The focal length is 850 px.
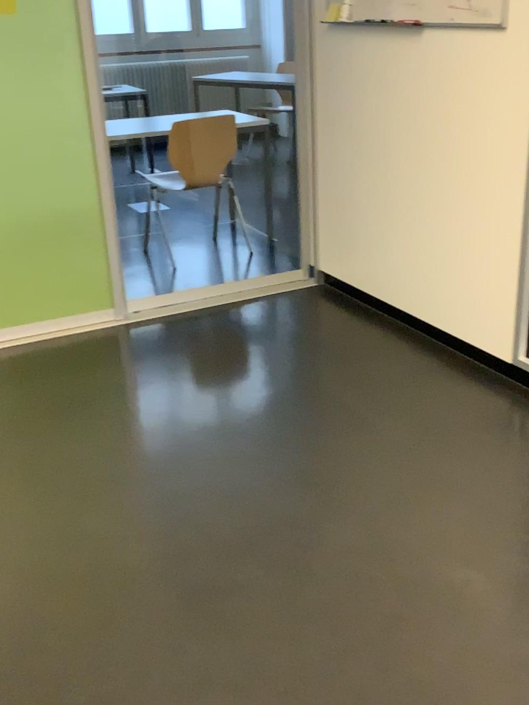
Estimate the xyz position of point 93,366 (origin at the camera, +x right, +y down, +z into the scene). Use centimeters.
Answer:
(-71, 6, 359)

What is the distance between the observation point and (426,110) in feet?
11.2

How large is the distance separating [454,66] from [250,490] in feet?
5.88

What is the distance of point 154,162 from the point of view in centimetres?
500

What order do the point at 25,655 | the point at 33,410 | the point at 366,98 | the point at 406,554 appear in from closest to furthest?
the point at 25,655
the point at 406,554
the point at 33,410
the point at 366,98

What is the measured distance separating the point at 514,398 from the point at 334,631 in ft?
4.69

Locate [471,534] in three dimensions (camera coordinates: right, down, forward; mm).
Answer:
(579, 513, 2386)

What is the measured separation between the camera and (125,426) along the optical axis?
3099mm

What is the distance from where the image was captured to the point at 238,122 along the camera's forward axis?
16.0 feet

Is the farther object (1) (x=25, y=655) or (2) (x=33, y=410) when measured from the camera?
(2) (x=33, y=410)

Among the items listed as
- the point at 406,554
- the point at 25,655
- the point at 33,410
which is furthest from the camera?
the point at 33,410

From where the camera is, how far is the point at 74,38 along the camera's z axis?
3626 millimetres

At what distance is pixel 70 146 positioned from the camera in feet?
12.4

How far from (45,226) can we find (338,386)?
1.53 metres

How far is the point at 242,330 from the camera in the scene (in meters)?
3.93

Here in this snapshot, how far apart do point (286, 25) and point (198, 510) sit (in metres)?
2.68

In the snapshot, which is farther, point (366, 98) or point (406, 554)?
point (366, 98)

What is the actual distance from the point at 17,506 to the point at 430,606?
1.28m

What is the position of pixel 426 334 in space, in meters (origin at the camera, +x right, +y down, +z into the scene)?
(0.72, -0.08, 3.76)

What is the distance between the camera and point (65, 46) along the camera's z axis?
363cm

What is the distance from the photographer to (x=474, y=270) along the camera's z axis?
3349mm

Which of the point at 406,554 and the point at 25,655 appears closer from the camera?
the point at 25,655

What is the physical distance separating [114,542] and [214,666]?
1.94 feet
